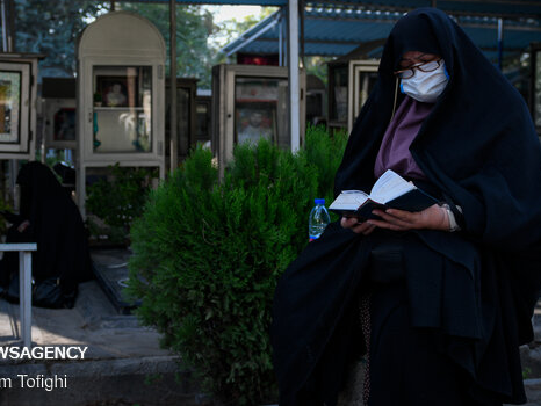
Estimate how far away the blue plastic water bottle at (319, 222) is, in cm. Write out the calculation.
Edges: (317, 198), (317, 238)
Actual size: about 20.2 cm
Apparent size = 238 - 198 = 40 px
Focal length: about 750 px
Depth = focal length * actual size / apparent size = 750 * 20.2 / 40 = 378.8 cm
